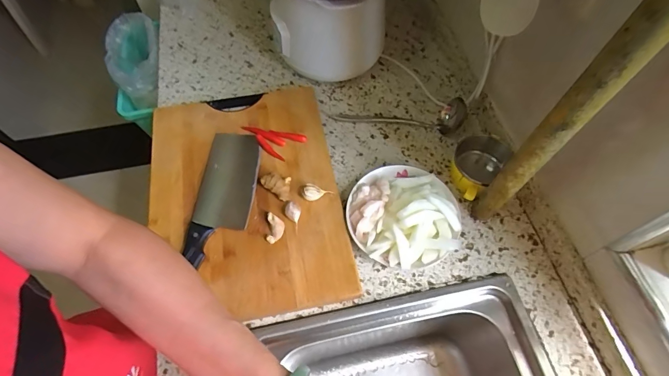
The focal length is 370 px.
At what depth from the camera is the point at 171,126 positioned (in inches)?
25.76

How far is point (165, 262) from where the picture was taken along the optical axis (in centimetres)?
32.8

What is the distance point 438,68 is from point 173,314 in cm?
66.9

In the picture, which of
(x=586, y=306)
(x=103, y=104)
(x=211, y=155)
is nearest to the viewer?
(x=586, y=306)

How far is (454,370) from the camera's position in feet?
2.16

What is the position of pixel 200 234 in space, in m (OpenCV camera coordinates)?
(-0.195, 0.068, 0.540)

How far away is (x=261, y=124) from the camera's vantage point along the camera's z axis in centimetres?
65.7

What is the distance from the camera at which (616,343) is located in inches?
18.26

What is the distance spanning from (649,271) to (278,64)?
68.6 centimetres

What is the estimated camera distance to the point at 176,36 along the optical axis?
804 millimetres

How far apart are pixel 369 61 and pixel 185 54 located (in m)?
0.40

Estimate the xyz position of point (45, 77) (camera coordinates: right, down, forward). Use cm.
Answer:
(-150.4, -57.5, 193.1)

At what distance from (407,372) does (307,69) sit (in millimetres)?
586

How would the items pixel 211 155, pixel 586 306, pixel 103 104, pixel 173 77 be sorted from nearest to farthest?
1. pixel 586 306
2. pixel 211 155
3. pixel 173 77
4. pixel 103 104

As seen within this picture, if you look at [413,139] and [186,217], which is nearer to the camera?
[186,217]

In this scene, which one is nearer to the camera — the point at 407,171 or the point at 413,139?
the point at 407,171

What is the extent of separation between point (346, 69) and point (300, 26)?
0.11 meters

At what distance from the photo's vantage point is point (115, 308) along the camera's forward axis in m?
0.32

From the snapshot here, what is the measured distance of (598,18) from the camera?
18.51 inches

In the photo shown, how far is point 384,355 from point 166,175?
0.49 metres

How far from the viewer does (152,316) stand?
1.001ft

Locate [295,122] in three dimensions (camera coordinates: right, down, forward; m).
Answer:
(-0.070, -0.118, 0.671)

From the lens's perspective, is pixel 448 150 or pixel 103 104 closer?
pixel 448 150
